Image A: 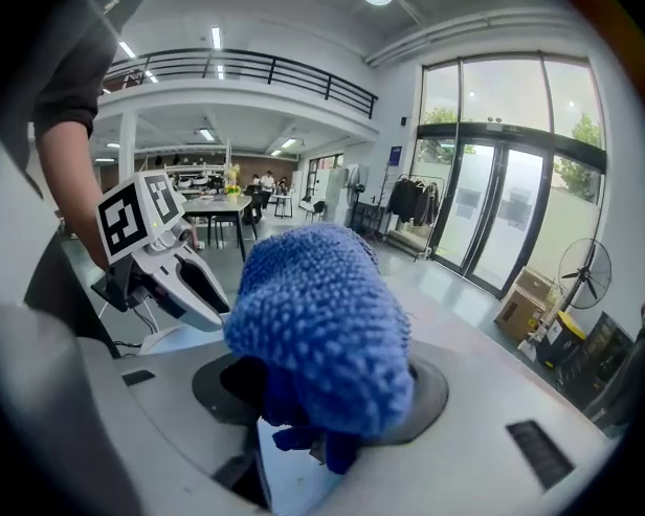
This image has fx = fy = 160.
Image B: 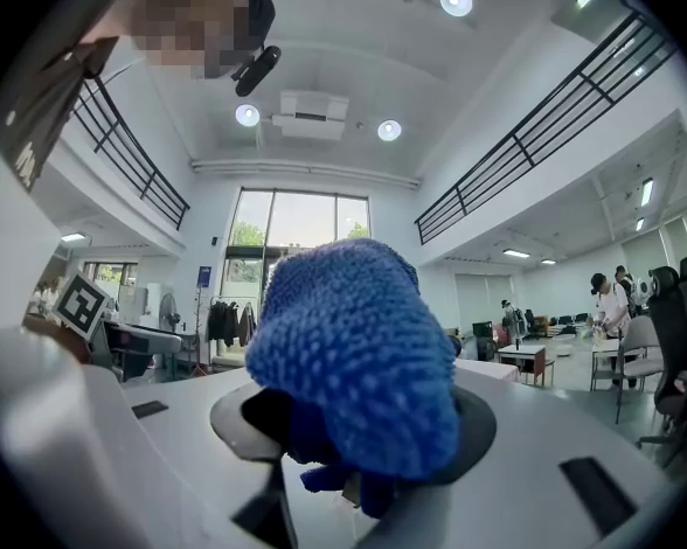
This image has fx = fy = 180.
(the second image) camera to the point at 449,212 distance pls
10.9 feet
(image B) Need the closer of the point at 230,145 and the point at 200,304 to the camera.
The point at 200,304
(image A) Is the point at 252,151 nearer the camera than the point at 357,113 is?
No
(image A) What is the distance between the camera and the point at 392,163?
10.0 feet
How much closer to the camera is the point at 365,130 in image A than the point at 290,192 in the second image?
4.4 feet
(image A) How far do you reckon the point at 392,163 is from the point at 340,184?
4.7 feet
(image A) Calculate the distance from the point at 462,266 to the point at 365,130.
11.8 feet
